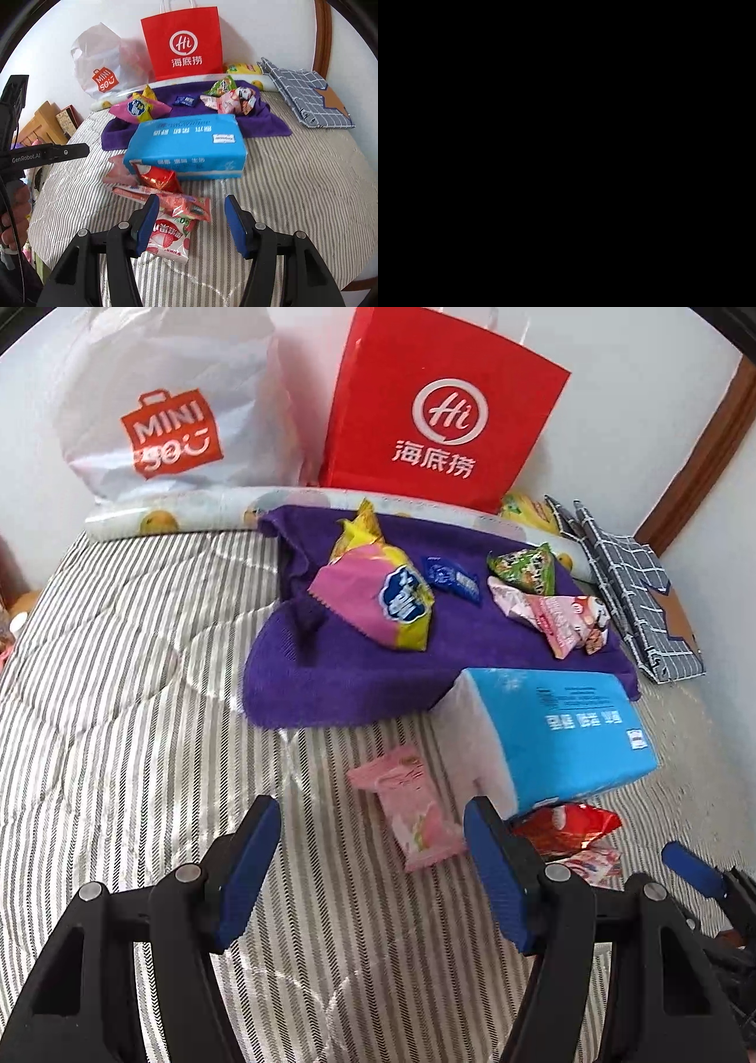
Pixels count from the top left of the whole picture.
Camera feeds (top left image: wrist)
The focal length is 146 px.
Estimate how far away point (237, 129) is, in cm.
18.1
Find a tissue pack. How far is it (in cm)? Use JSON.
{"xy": [189, 146], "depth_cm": 17.0}
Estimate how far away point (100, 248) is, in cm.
6.0
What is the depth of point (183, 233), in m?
0.145
